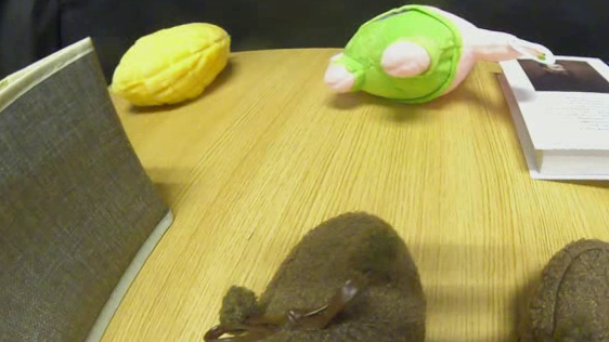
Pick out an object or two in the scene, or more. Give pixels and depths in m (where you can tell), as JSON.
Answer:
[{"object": "table", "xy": [444, 186], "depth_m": 0.274}, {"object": "storage box", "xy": [22, 251]}]

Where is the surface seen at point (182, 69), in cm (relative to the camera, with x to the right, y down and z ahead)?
(-16.4, -15.5, 43.2)

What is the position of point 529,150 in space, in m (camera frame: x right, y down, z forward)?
(0.196, -0.028, 0.272)

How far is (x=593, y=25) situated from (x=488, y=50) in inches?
14.87

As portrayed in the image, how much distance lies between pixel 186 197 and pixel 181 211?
0.020 metres

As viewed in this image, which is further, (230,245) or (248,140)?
(248,140)

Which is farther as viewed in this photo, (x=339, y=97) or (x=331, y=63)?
(x=339, y=97)

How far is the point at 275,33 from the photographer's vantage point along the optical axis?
68.7 centimetres

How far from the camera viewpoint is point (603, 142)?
8.69 inches

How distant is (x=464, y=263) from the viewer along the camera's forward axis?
0.209 metres

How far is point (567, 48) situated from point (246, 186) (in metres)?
0.601

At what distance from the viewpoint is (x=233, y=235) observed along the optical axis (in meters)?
0.270

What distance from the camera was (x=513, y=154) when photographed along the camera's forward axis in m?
0.293

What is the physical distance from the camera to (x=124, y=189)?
235mm

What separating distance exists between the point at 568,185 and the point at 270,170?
27.3cm

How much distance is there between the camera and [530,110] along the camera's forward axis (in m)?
0.290

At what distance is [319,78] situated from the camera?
485 millimetres

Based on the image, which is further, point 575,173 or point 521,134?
point 521,134
